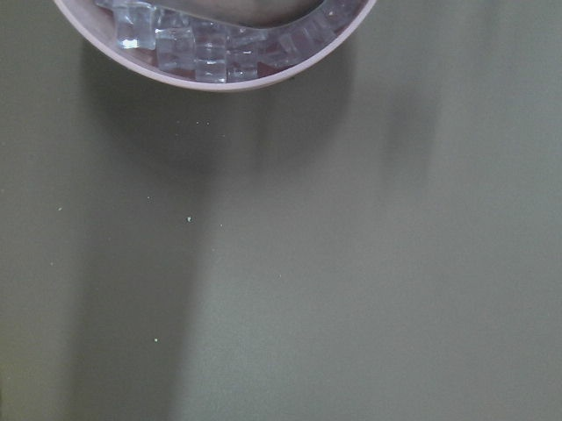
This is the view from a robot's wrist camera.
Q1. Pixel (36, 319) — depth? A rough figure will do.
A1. Around 0.32 metres

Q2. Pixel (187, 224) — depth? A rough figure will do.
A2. Around 0.32 metres

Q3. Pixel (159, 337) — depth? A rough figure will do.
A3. Around 0.32 metres

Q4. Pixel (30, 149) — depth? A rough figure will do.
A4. Around 0.31 metres

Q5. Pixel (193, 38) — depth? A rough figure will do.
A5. Around 0.26 metres

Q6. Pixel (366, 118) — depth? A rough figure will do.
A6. Around 0.31 metres

